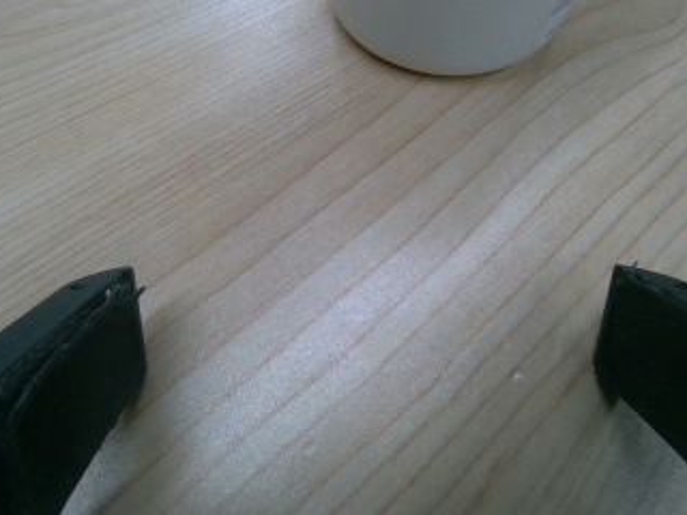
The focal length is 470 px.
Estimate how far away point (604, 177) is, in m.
0.13
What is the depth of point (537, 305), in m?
0.11
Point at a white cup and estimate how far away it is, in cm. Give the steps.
Pixel: (439, 37)
Edge pixels: (355, 37), (550, 37)
Apparent span = 550 - 355 = 195 px
Physical span ≈ 5.7 cm
Depth = focal length * physical span / apparent span = 470 * 5.7 / 195 = 13.7 cm
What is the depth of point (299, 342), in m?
0.11
